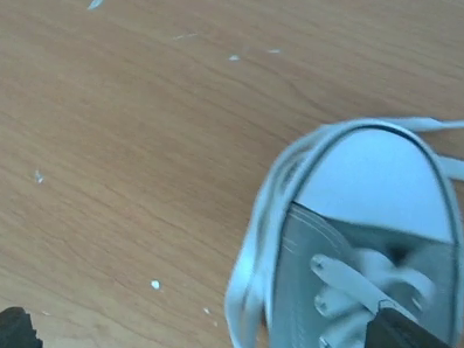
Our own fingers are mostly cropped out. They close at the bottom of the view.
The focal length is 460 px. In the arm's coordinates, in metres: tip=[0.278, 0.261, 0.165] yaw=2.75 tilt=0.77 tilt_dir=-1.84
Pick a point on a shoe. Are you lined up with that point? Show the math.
Shoe: pixel (369, 264)
Going straight down, the gripper lands at: (232, 325)
Gap right in the picture: about 0.060 m
Gap up in the picture: about 0.026 m
Picture right, in the arm's axes = (cos(yaw), sin(yaw)) = (cos(2.75), sin(2.75)) = (-0.924, 0.382)
Picture up, in the arm's axes = (-sin(yaw), cos(yaw)) = (-0.382, -0.924)
Move = gap right * picture right + gap up * picture up = 0.060 * (-0.924, 0.382) + 0.026 * (-0.382, -0.924) = (-0.065, -0.001) m
Goal = tip + move = (0.278, 0.261) + (-0.065, -0.001) = (0.213, 0.260) m
Length of the move = sqrt((-0.065)^2 + (-0.001)^2) = 0.065 m
Lined up (within 0.02 m)? 0.065 >= 0.02, so no
